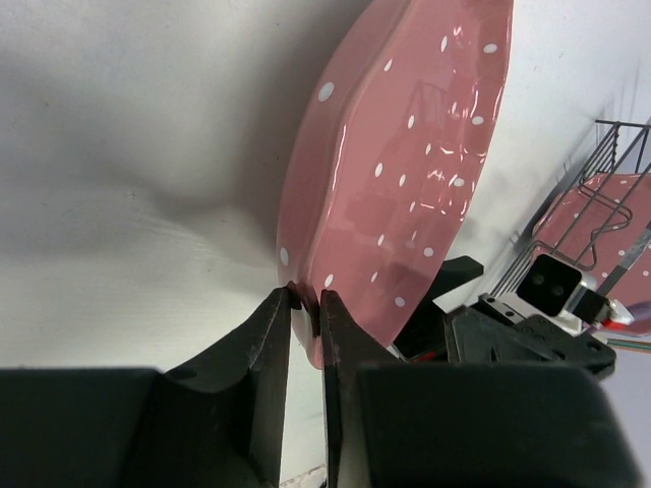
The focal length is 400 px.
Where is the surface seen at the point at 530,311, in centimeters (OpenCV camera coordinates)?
(15.4, 4.5, 29.0)

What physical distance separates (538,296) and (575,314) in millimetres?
27

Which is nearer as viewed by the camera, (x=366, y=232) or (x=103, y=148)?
(x=103, y=148)

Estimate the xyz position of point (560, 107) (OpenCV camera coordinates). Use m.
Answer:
(0.224, -0.134, 0.367)

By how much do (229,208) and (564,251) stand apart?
0.44 meters

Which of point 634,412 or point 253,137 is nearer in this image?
point 253,137

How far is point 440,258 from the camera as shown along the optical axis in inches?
10.86

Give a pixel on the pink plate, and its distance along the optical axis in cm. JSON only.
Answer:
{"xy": [407, 173], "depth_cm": 22.9}

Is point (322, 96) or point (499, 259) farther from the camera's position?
point (499, 259)

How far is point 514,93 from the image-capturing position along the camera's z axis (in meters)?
0.29

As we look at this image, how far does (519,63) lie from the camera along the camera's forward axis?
0.27 meters

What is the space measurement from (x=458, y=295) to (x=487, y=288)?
0.375ft

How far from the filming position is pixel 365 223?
22.1 cm

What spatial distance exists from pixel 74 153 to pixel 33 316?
63 mm

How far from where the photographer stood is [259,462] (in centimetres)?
7.2

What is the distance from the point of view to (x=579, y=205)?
464 mm

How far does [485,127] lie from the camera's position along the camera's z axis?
0.25m

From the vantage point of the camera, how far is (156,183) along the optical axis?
0.471 feet
